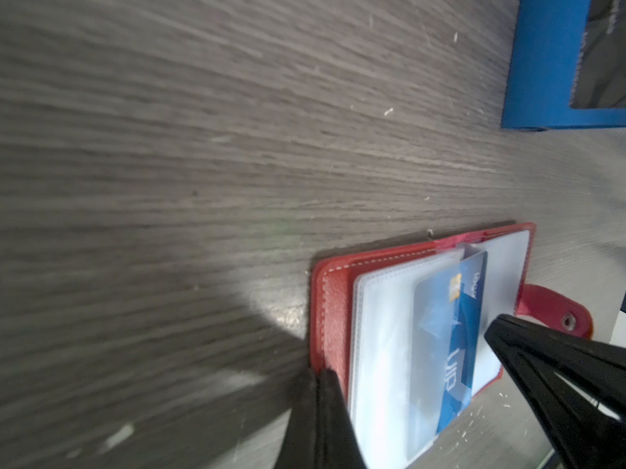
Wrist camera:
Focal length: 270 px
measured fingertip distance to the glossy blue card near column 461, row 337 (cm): 8
